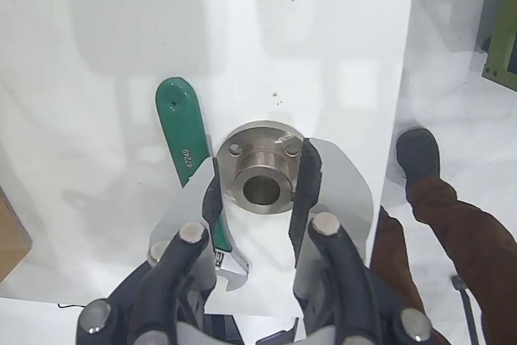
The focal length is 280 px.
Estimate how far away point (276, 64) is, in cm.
12.8
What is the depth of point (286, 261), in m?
0.198
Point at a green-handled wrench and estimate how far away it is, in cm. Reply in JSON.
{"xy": [185, 141], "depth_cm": 14.7}
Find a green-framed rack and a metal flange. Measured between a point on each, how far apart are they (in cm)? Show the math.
Green-framed rack: at (516, 14), depth ≈ 48.9 cm
Metal flange: at (261, 177), depth ≈ 13.7 cm
Offset in the image plane ≈ 59.2 cm
Depth offset = 48.9 − 13.7 = 35.2 cm
Straight-line distance = √(offset in the image plane² + depth offset²) = √(59.2² + 35.2²) = 68.9 cm
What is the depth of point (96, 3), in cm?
12.3
